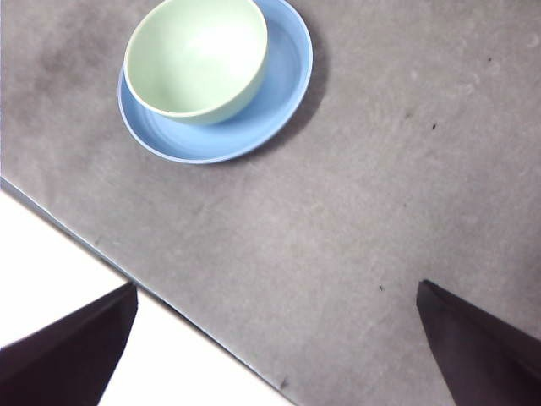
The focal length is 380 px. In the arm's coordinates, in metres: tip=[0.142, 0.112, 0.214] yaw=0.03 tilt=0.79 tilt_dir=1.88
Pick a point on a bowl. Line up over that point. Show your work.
Bowl: at (195, 58)
Where the gripper would land: (341, 329)
Gap right in the picture ≈ -0.134 m
Gap up in the picture ≈ 0.268 m
Picture right, in the arm's axes = (cos(yaw), sin(yaw)) = (cos(0.03), sin(0.03)) = (1.000, 0.030)
Picture up, in the arm's axes = (-sin(yaw), cos(yaw)) = (-0.030, 1.000)
Move = gap right × picture right + gap up × picture up = -0.134 × (1.000, 0.030) + 0.268 × (-0.030, 1.000) = (-0.142, 0.264) m
Goal = tip + move = (0.142, 0.112) + (-0.142, 0.264) = (0.000, 0.376) m
Length of the move = √((-0.142)² + 0.264²) = 0.300 m
Already lined up (within 0.02 m)? 0.300 ≥ 0.02, so no
